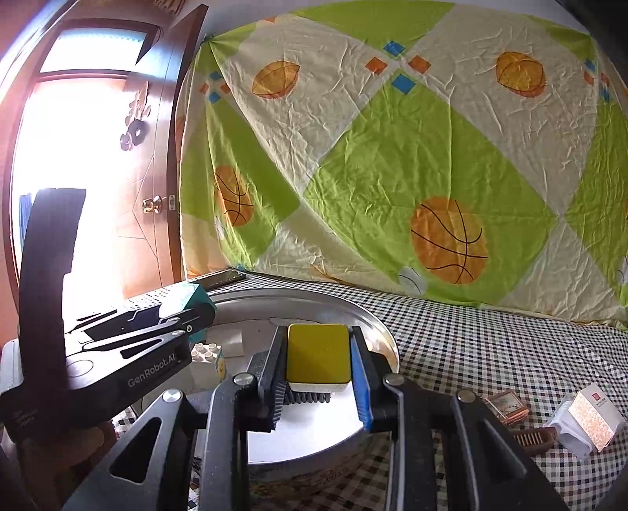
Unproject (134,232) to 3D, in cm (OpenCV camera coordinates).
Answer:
(-82.5, -17.4, 84.9)

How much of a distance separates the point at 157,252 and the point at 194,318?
0.806 m

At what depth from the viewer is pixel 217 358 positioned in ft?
0.713

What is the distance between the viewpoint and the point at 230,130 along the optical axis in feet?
1.777

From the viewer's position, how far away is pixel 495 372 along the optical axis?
22.8 centimetres

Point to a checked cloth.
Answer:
(491, 346)

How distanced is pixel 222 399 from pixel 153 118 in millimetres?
1061

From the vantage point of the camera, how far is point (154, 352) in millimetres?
90

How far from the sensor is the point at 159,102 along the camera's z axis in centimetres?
61.1

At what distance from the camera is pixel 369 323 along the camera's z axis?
0.862 feet

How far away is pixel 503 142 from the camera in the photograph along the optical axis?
291mm

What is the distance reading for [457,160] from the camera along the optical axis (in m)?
0.345

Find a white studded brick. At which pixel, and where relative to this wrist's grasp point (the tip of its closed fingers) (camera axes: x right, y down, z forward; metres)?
[208, 354], offset (-0.109, 0.047, 0.084)

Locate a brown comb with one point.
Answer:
[534,438]

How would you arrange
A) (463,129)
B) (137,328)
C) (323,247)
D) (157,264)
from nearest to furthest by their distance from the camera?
(137,328) < (463,129) < (323,247) < (157,264)

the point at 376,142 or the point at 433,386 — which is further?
the point at 376,142

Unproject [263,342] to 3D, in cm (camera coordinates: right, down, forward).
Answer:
(-7.3, 9.8, 31.6)

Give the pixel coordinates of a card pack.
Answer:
(506, 407)

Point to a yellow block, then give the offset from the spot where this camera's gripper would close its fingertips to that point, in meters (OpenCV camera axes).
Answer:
(318,354), offset (0.000, 0.000, -0.027)

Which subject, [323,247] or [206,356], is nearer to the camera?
[206,356]

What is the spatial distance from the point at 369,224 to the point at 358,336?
14.99 inches

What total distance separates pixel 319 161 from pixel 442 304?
388 mm
